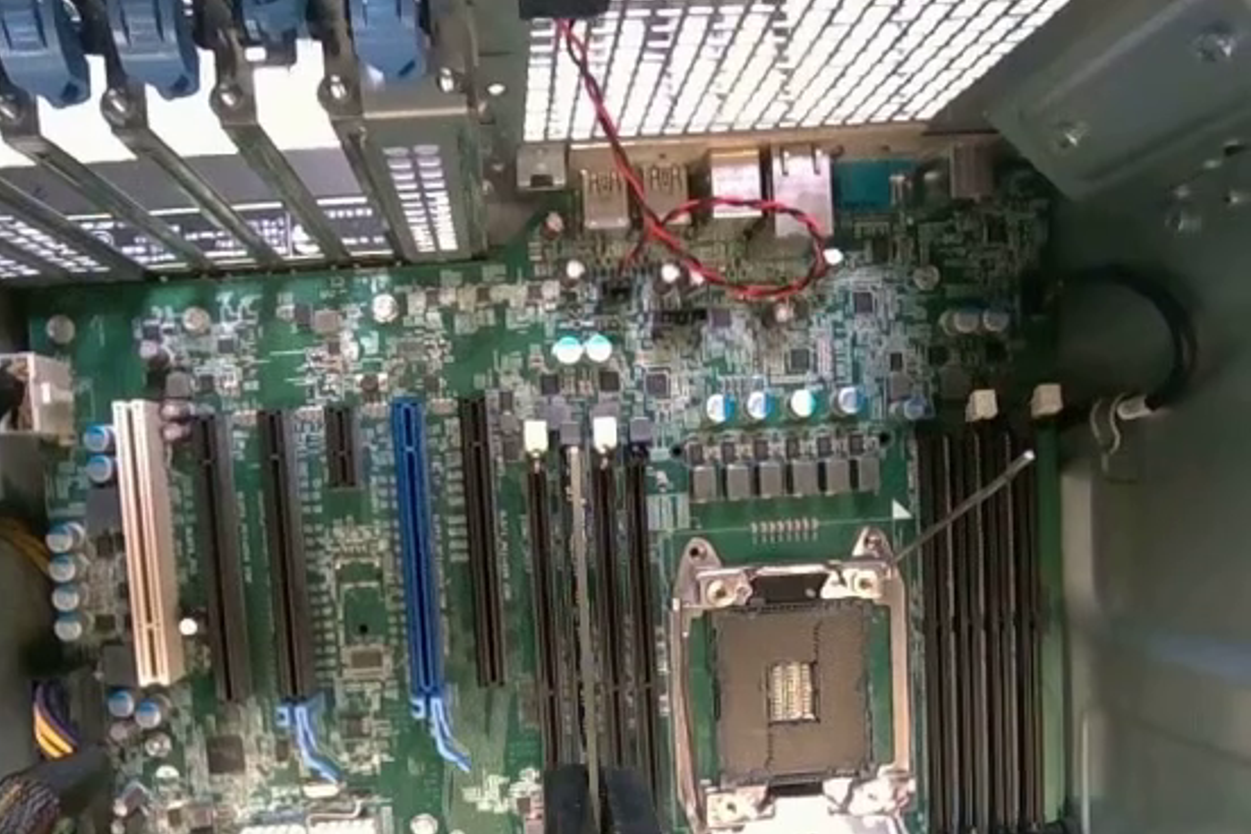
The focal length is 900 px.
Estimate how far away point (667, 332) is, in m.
0.280
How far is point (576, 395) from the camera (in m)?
0.282
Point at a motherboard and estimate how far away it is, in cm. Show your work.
Pixel: (413, 535)
Opposite edges: (53, 569), (1057, 547)
Size in the image = √((1057 − 53)² + (569 − 547)²) = 1004 px
Physical size ≈ 32.0 cm
Depth = focal length × physical size ÷ size in the image = 900 × 32.0 ÷ 1004 = 28.7 cm
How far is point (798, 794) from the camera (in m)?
0.289
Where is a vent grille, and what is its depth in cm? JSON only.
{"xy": [685, 60], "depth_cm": 19.6}
